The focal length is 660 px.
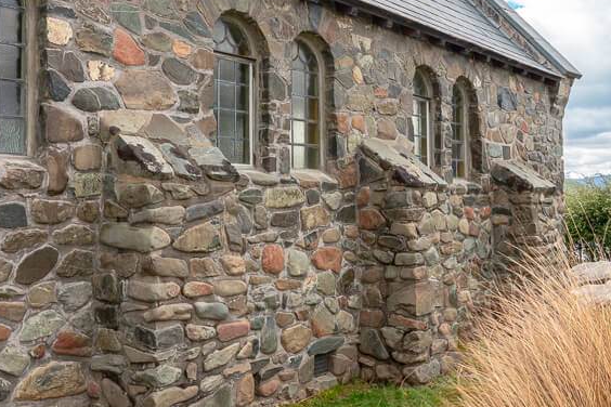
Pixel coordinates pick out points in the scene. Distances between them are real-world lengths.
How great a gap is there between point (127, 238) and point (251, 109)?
7.65ft

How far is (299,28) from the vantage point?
7144 mm

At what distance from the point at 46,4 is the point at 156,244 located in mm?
1985

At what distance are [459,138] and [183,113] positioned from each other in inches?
219

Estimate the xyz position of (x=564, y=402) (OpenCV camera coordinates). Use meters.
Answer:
(1.28, 0.97, 3.24)

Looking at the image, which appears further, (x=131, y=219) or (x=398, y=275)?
(x=398, y=275)

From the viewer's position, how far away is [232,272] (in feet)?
17.8

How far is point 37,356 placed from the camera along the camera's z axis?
504 centimetres

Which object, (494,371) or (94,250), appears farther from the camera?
(94,250)

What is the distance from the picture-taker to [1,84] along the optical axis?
16.3ft

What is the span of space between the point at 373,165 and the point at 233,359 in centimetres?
318

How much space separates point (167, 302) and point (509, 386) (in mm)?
2527

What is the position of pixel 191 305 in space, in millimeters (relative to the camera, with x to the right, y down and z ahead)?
(-859, 769, 5112)

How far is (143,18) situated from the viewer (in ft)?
18.5

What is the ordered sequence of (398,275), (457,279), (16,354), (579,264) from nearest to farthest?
(16,354) < (579,264) < (398,275) < (457,279)

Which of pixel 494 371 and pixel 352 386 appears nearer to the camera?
pixel 494 371

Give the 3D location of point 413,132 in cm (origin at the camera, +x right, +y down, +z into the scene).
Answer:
(148, -97, 895)

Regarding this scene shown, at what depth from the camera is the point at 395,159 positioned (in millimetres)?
7732

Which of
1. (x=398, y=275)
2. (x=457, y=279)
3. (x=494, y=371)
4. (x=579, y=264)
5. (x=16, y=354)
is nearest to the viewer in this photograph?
(x=494, y=371)

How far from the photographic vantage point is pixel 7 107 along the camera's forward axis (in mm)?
4996

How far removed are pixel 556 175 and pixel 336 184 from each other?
6.66m

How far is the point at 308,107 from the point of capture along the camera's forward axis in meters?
7.65

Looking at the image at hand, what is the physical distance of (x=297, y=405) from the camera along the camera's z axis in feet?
23.1
